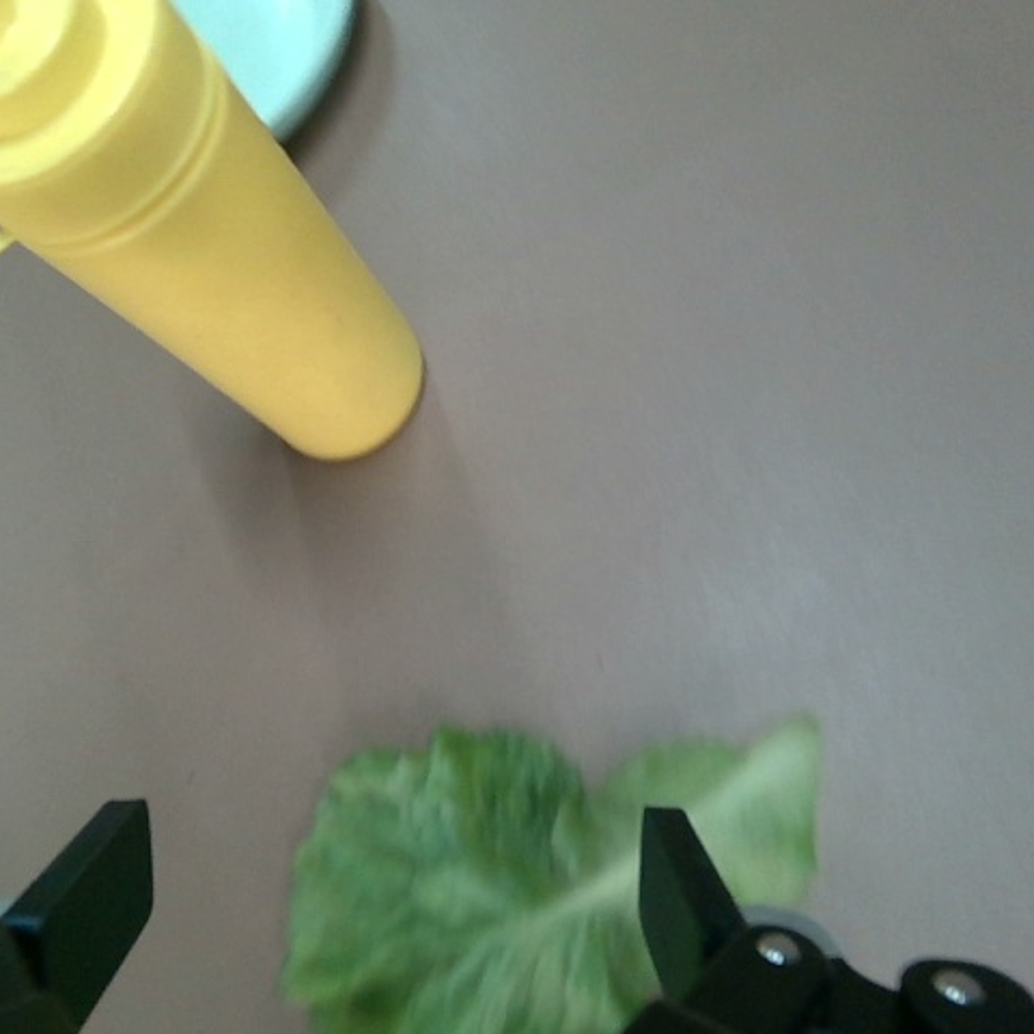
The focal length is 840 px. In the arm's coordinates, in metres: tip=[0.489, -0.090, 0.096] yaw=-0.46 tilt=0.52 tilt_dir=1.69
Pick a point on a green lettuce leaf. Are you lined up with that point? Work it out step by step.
Green lettuce leaf: pixel (466, 882)
Going straight down, the gripper lands at: (519, 810)
Offset right in the picture ≈ -0.014 m
Offset up in the picture ≈ -0.019 m
Picture right, in the arm's axes = (cos(yaw), sin(yaw)) = (cos(-0.46), sin(-0.46)) = (0.896, -0.444)
Picture up, in the arm's axes = (-sin(yaw), cos(yaw)) = (0.444, 0.896)
Move = offset right · picture right + offset up · picture up = -0.014 · (0.896, -0.444) + (-0.019) · (0.444, 0.896) = (-0.021, -0.011) m
New position = tip + move = (0.489, -0.090) + (-0.021, -0.011) = (0.468, -0.101) m
Length of the move = √((-0.021)² + (-0.011)²) = 0.024 m
Lined up (within 0.02 m)? 0.024 ≥ 0.02, so no
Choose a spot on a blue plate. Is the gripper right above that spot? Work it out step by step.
Blue plate: pixel (278, 48)
Going straight down, the gripper lands at: (519, 810)
Offset right in the picture ≈ -0.100 m
Offset up in the picture ≈ 0.331 m
Picture right, in the arm's axes = (cos(yaw), sin(yaw)) = (cos(-0.46), sin(-0.46)) = (0.896, -0.444)
Picture up, in the arm's axes = (-sin(yaw), cos(yaw)) = (0.444, 0.896)
Move = offset right · picture right + offset up · picture up = -0.100 · (0.896, -0.444) + 0.331 · (0.444, 0.896) = (0.057, 0.341) m
New position = tip + move = (0.489, -0.090) + (0.057, 0.341) = (0.546, 0.251) m
Length of the move = √(0.057² + 0.341²) = 0.346 m
Lined up (within 0.02 m)? 0.346 ≥ 0.02, so no
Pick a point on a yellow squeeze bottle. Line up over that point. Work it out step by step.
Yellow squeeze bottle: pixel (82, 119)
Going straight down, the gripper lands at: (519, 810)
Offset right in the picture ≈ -0.047 m
Offset up in the picture ≈ 0.134 m
Picture right, in the arm's axes = (cos(yaw), sin(yaw)) = (cos(-0.46), sin(-0.46)) = (0.896, -0.444)
Picture up, in the arm's axes = (-sin(yaw), cos(yaw)) = (0.444, 0.896)
Move = offset right · picture right + offset up · picture up = -0.047 · (0.896, -0.444) + 0.134 · (0.444, 0.896) = (0.017, 0.141) m
New position = tip + move = (0.489, -0.090) + (0.017, 0.141) = (0.506, 0.051) m
Length of the move = √(0.017² + 0.141²) = 0.142 m
Already lined up (within 0.02 m)? 0.142 ≥ 0.02, so no
